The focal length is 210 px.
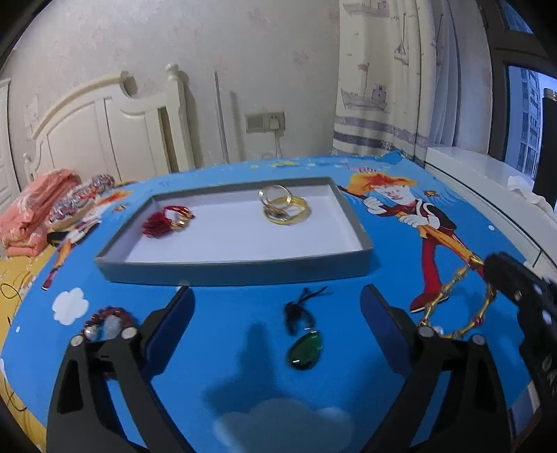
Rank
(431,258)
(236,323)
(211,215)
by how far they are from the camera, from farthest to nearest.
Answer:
(211,215) > (431,258) > (236,323)

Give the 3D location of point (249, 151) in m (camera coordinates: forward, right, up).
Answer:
(0.941, -0.129, 0.357)

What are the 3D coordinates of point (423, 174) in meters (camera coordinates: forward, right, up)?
(0.386, 0.325, 0.122)

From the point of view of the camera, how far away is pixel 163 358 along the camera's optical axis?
65mm

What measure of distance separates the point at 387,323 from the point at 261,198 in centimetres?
25.7

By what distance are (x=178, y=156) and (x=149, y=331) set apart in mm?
974

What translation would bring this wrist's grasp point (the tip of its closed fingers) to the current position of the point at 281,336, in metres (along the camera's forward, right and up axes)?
(0.015, 0.003, -0.044)

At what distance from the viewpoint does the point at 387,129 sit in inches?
22.97

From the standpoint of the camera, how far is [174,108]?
0.737 meters

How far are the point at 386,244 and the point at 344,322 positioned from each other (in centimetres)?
11.7

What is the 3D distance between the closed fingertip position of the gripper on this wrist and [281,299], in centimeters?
5.0

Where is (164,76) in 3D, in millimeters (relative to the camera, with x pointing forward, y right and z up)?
(697, -520, 699)

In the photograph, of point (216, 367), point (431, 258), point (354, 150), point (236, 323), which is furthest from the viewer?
point (354, 150)

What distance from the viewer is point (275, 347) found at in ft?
0.453

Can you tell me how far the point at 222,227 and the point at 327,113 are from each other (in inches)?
33.45

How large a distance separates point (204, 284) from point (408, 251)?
21.6cm

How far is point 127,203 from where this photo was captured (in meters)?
0.369

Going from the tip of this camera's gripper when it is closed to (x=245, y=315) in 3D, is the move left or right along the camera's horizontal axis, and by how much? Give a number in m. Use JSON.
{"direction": "left", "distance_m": 0.026}

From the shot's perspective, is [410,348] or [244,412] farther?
[244,412]

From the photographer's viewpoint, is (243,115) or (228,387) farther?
(243,115)

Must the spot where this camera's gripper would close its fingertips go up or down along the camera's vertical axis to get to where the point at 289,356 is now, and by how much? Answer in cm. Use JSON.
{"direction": "down", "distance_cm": 5.2}

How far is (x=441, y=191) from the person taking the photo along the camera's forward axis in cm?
32.7

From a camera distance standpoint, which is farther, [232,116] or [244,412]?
[232,116]

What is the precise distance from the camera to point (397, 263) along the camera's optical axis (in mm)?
195

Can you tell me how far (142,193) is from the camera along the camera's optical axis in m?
0.395

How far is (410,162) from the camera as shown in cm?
43.7

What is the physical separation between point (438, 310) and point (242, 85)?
0.985m
